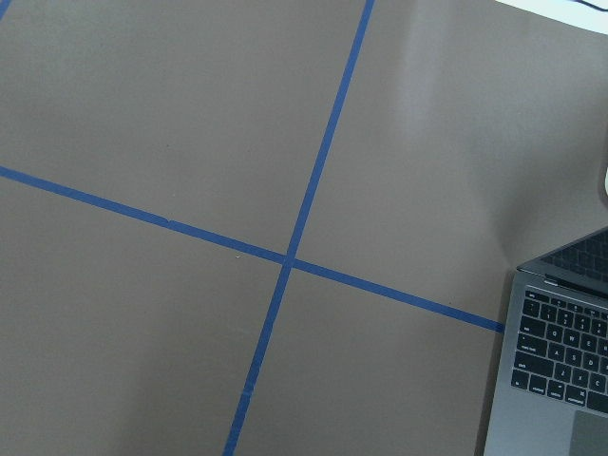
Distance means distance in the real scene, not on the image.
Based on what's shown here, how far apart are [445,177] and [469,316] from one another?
157 millimetres

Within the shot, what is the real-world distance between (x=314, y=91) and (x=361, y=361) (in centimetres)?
30.6

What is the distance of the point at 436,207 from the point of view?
19.42 inches

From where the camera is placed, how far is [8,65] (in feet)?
1.62

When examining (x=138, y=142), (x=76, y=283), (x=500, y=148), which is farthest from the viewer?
(x=500, y=148)

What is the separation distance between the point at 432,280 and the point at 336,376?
0.472 feet

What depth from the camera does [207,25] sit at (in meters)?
0.53

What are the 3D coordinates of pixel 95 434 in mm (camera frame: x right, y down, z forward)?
(-197, 194, 416)

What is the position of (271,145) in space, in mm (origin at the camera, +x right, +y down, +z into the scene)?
(-37, -94, 496)

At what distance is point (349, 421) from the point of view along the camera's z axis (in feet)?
1.43

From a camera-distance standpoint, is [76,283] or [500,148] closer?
[76,283]

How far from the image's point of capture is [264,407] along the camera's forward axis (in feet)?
1.42

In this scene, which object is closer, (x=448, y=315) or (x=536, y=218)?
(x=448, y=315)

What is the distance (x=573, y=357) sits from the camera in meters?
0.46

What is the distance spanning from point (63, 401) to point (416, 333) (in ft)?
1.16

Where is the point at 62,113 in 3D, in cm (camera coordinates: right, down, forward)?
(-26.7, -12.8, 48.6)

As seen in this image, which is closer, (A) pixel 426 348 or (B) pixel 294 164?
(A) pixel 426 348

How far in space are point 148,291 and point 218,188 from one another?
129 millimetres

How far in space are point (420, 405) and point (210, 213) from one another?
0.29 meters

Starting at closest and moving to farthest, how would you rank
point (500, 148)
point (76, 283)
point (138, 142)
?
point (76, 283) → point (138, 142) → point (500, 148)

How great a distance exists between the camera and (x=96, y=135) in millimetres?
483

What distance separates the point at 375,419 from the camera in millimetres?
437

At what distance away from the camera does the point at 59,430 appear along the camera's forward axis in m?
0.41
